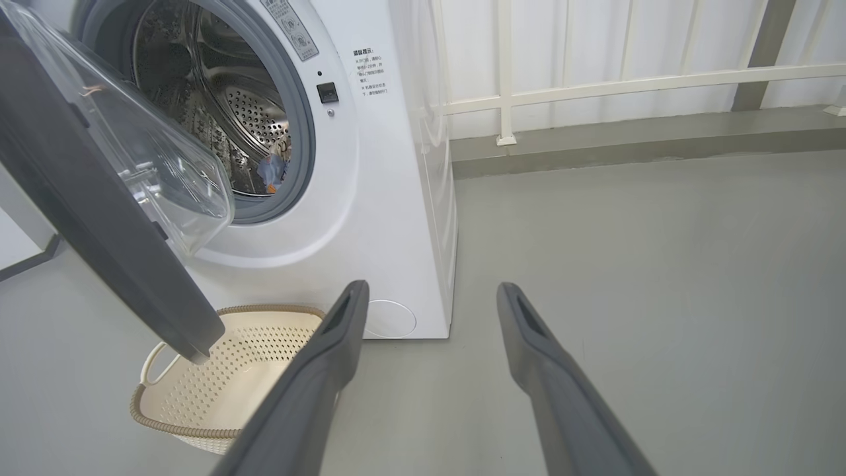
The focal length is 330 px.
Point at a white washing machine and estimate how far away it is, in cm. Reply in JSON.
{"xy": [295, 78], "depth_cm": 37.6}
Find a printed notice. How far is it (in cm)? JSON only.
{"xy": [368, 60], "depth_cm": 34.1}
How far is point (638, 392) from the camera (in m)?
0.473
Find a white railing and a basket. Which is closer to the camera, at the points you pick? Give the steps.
White railing: pixel (506, 100), depth ≈ 111.3 cm
Basket: pixel (198, 404), depth ≈ 55.0 cm
Compare the depths: 55.0 < 111.3
Answer: basket
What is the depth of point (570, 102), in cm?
121.4
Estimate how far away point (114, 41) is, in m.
0.392
